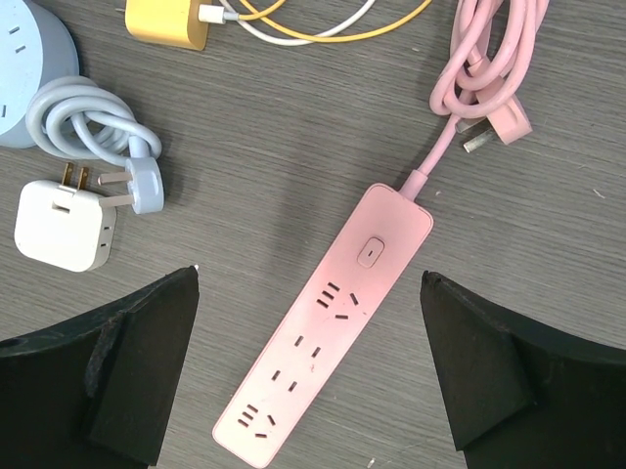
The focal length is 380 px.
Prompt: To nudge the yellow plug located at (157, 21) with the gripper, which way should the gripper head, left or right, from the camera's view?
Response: left

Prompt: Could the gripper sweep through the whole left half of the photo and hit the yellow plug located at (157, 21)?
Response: yes

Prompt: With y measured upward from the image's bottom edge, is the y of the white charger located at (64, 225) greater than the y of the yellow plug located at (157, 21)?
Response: no

